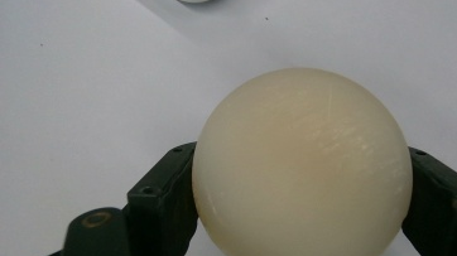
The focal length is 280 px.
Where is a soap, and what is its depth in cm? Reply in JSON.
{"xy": [302, 177], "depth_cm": 6.9}
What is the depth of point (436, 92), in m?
0.150
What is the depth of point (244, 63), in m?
0.158
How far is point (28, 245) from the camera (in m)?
0.135
